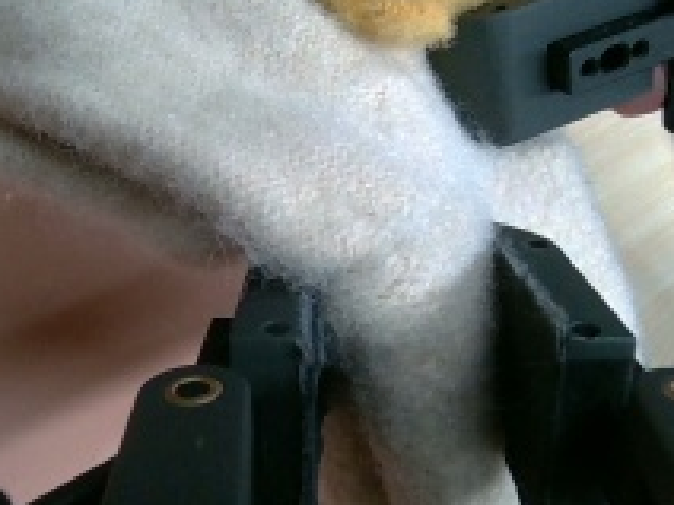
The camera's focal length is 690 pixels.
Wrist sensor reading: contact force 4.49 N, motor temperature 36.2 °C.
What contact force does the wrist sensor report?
The wrist sensor reports a contact force of 4.49 N.
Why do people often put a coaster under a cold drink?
A coaster keeps moisture from the glass from marking the table.
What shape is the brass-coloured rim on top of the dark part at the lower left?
a round ring
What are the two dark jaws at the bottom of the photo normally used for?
gripping and holding things
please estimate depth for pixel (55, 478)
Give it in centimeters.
Maybe 17.2 centimeters.
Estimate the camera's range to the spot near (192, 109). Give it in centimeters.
Around 8.3 centimeters.
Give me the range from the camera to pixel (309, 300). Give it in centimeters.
Depth: 8.5 centimeters.
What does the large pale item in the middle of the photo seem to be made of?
It seems to be made of soft, fuzzy knitted fabric.
